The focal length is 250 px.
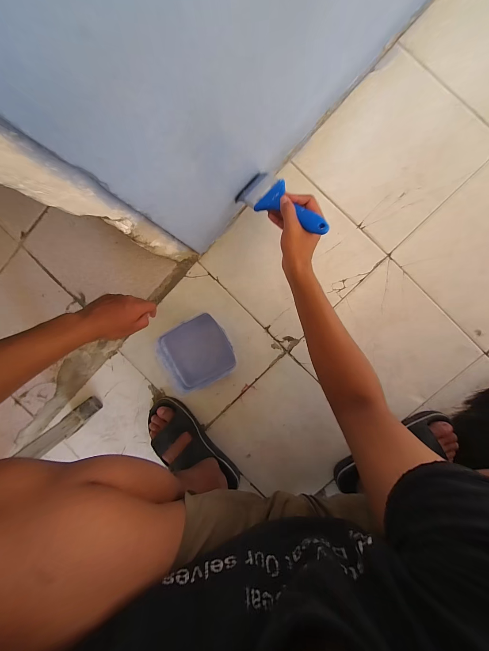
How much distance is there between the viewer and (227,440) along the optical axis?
2.024 feet

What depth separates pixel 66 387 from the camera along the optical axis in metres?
0.651

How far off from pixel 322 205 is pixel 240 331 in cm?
33.3

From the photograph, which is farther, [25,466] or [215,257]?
[215,257]

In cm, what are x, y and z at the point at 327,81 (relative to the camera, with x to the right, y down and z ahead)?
(14.1, -41.5, 42.5)

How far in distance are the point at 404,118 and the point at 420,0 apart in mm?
199

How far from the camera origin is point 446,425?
0.536 metres

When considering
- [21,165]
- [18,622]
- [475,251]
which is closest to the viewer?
[18,622]

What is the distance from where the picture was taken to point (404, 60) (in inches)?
19.99

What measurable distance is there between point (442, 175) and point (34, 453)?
40.01 inches

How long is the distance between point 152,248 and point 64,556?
0.408 m

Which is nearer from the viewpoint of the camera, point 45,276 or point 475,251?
point 475,251

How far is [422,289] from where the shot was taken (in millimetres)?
541

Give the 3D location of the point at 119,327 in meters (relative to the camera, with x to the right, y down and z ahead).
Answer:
(-0.224, 0.003, 0.447)

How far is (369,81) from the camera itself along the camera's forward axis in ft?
1.697

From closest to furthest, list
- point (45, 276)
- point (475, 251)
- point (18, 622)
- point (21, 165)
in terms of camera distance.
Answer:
point (18, 622)
point (21, 165)
point (475, 251)
point (45, 276)

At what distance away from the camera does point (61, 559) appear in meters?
0.185

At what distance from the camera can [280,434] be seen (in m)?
0.603

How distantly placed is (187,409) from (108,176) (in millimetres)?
509

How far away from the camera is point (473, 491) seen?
0.683 feet

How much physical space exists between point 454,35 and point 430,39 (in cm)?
4.4

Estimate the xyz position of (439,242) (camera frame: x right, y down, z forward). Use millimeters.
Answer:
(410, -175, 525)
